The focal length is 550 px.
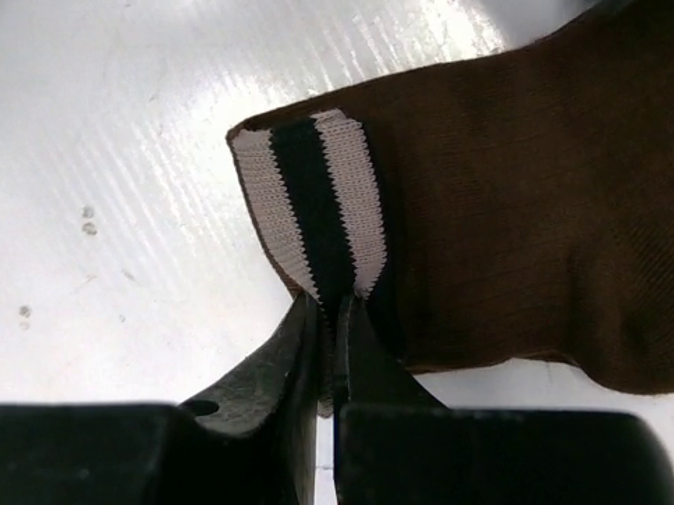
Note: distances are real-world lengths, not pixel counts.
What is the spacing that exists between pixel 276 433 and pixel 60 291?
14.3 centimetres

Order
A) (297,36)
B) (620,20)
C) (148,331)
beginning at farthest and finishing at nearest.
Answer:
(148,331) > (297,36) > (620,20)

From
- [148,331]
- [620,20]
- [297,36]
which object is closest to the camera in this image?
[620,20]

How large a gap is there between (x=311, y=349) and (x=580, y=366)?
0.264ft

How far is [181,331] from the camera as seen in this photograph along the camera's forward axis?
0.175 m

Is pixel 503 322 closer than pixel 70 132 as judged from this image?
Yes

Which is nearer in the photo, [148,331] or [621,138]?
[621,138]

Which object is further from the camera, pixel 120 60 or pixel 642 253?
pixel 120 60

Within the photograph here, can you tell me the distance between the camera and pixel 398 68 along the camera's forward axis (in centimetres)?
14.8

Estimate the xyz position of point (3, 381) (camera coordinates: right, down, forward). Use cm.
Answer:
(-11.6, 4.5, 19.3)

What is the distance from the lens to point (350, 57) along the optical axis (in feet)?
0.491

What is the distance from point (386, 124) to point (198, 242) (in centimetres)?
6.8

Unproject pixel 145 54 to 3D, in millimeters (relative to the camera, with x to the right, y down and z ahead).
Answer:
(-57, -59, 161)

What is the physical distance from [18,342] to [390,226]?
0.136 metres

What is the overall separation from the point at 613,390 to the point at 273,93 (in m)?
0.122

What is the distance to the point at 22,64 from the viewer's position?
169mm

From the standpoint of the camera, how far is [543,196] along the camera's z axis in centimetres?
13.8

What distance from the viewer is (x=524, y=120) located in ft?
0.454

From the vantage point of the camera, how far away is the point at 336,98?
148 mm

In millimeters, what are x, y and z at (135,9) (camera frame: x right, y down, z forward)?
(-59, -72, 159)

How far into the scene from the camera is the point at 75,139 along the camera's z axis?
0.559 ft

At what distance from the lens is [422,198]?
142 mm

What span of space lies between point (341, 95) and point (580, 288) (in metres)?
0.081
